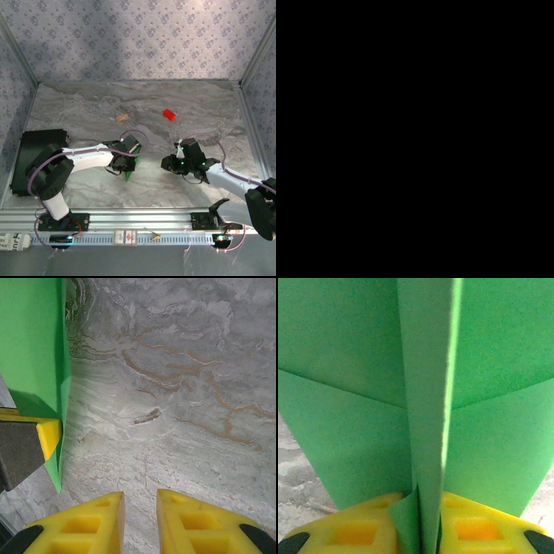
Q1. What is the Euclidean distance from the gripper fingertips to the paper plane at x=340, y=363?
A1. The fingertips are 5.4 centimeters from the paper plane at x=340, y=363.

